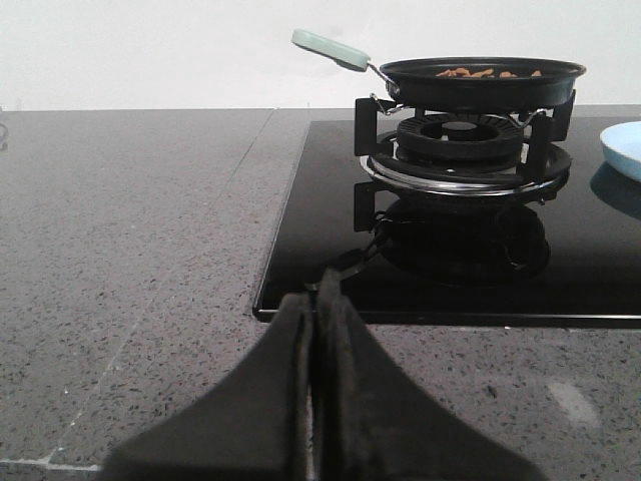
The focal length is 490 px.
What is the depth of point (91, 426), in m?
0.194
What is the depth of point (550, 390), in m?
0.206
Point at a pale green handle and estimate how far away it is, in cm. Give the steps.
Position in the image: (331, 48)
Endpoints: (291, 36), (369, 65)
Apparent size = √((369 - 291)² + (65 - 36)²) = 83 px
True size ≈ 6.5 cm
Distance = focal length · true size / apparent size = 490 · 6.5 / 83 = 38.4 cm
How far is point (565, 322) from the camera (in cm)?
24.5
